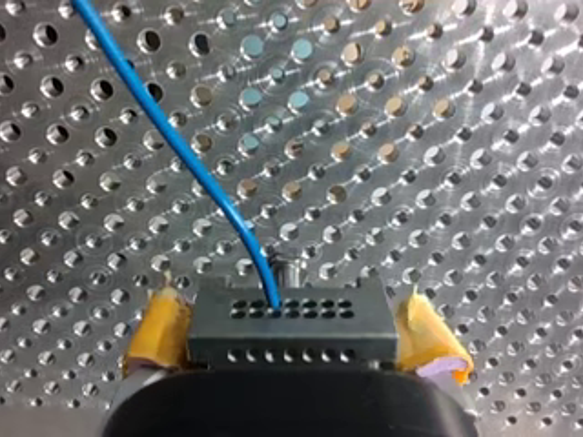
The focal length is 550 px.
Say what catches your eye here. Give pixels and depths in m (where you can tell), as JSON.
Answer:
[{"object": "connector", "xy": [292, 319], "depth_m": 0.113}, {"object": "blue cable", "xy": [195, 173]}, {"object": "table", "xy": [487, 182], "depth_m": 0.246}]

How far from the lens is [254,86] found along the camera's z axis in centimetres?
22.6

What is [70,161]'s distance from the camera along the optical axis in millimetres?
238

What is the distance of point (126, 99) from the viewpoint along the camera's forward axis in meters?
0.227

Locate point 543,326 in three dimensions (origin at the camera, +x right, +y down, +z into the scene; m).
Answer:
(0.128, 0.055, 0.280)

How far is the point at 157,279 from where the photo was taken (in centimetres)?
26.4

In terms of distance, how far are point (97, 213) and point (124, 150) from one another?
1.35 inches

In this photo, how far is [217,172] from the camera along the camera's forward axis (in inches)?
9.50

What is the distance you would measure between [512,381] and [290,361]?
8.91 inches

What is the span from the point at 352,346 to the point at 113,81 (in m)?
0.164

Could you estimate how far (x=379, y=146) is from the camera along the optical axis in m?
0.238

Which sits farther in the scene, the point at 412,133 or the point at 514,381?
the point at 514,381

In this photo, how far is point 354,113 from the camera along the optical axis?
23.2cm

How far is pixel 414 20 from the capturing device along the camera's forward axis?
217 millimetres

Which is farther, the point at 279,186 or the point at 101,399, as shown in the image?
the point at 101,399

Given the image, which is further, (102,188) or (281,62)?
(102,188)

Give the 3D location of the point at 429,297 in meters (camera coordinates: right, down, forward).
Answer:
(0.068, 0.039, 0.272)

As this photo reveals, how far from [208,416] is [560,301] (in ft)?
0.799
